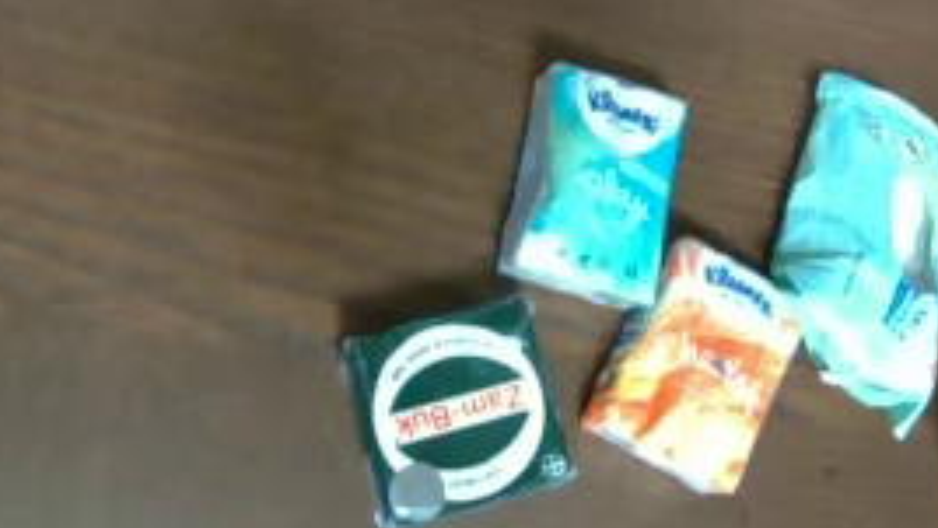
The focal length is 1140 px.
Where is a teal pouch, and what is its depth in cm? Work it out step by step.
Position in the image: (600, 155)
Opposite edges: (573, 293), (619, 78)
Span in pixels = √((619 − 573)² + (293 − 78)²) = 220 px
Real span ≈ 7.6 cm
Distance = focal length × real span / span in pixels = 1140 × 7.6 / 220 = 39.4 cm
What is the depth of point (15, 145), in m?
0.371
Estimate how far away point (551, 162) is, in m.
0.379
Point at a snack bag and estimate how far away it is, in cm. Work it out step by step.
Position in the image: (701, 361)
Opposite edges: (655, 464), (744, 266)
Span in pixels = √((744 − 655)² + (464 − 266)²) = 217 px
Real span ≈ 7.4 cm
Distance = focal length × real span / span in pixels = 1140 × 7.4 / 217 = 38.9 cm
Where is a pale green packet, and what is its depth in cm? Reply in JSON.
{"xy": [887, 187], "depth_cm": 40.5}
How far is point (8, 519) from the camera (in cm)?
35.0
